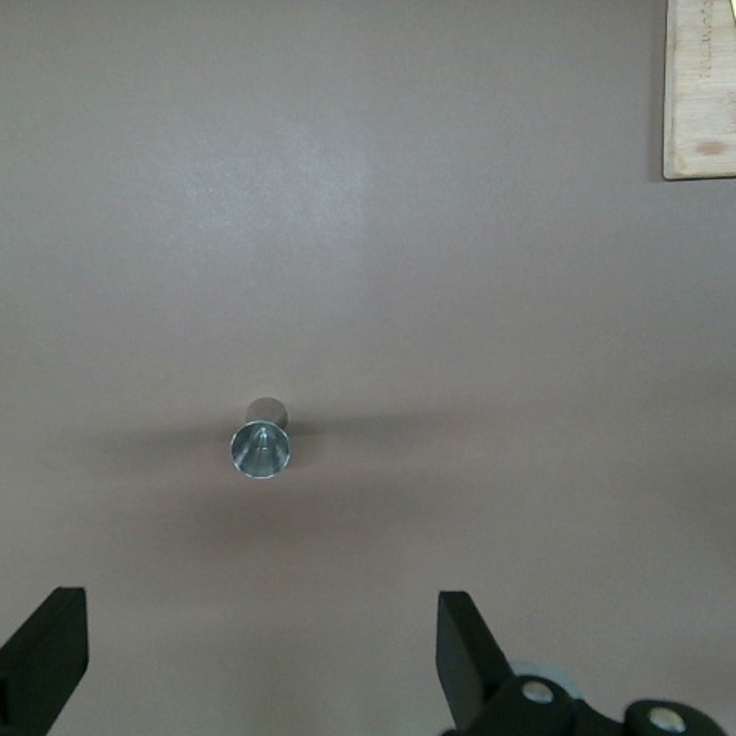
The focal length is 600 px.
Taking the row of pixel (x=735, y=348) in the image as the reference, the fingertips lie below it.
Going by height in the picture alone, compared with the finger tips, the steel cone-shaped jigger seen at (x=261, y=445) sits higher.
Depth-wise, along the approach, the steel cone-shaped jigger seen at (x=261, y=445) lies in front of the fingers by 32 cm.
